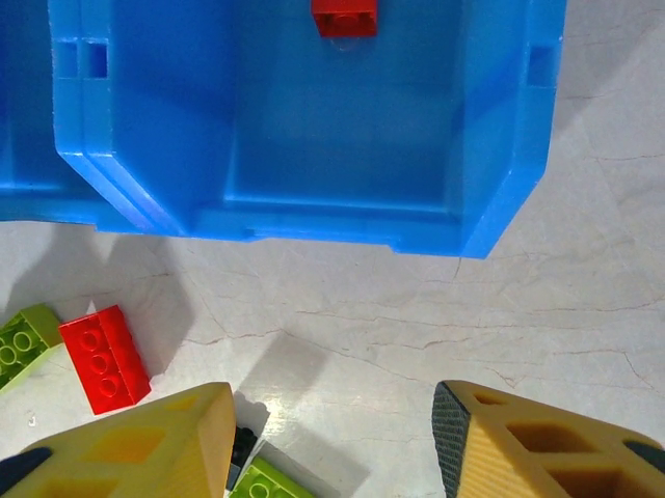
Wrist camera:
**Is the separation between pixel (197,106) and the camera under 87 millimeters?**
No

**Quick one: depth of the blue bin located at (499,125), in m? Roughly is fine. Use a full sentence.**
The z-distance from the camera to the blue bin located at (499,125) is 0.14 meters.

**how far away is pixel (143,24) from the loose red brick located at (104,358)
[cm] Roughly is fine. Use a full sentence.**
Going straight from the loose red brick located at (104,358) to pixel (143,24) covers 20 centimeters.

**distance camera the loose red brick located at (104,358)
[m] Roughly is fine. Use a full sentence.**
The loose red brick located at (104,358) lies at roughly 0.26 meters from the camera.

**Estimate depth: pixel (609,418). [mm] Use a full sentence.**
The camera is separated from pixel (609,418) by 240 millimeters.

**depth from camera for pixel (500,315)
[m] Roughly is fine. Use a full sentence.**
The depth of pixel (500,315) is 0.24 meters.

